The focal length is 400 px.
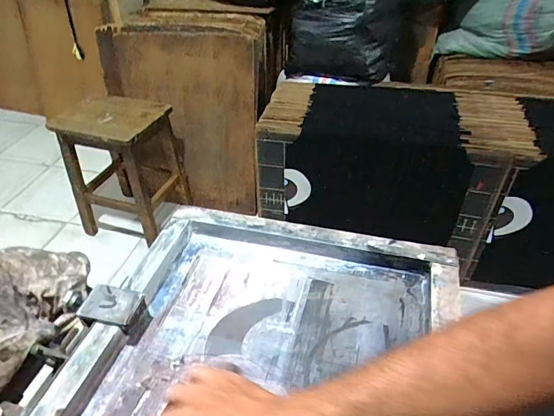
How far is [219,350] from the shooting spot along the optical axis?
21.10 inches

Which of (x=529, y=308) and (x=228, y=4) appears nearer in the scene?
(x=529, y=308)

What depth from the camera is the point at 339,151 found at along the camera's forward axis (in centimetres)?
130.2

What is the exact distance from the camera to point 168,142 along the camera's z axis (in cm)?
167.1

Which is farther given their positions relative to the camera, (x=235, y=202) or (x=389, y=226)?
(x=235, y=202)

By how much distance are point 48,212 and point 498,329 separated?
6.704 ft

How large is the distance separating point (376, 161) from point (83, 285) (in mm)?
967

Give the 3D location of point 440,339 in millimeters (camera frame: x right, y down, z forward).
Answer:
(135, 108, 328)

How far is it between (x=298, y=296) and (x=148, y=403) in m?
0.249

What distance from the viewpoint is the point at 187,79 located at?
166.3 centimetres

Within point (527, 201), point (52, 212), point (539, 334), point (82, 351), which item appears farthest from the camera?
point (52, 212)

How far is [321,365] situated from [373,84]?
128.6 cm

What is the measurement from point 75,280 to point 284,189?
0.914 m

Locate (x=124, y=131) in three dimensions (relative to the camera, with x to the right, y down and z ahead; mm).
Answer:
(-542, -271, 1403)

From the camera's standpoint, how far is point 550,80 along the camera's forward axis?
1531mm

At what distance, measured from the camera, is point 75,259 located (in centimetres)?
65.2

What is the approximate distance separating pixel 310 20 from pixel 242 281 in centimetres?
118.6

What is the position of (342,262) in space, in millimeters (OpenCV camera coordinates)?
(106, 88, 641)

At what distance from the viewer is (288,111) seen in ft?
4.468

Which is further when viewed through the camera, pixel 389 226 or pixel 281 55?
pixel 281 55

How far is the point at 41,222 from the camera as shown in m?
1.902

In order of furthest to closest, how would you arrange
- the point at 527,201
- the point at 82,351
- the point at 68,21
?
the point at 68,21
the point at 527,201
the point at 82,351

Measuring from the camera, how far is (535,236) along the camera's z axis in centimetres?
138.0
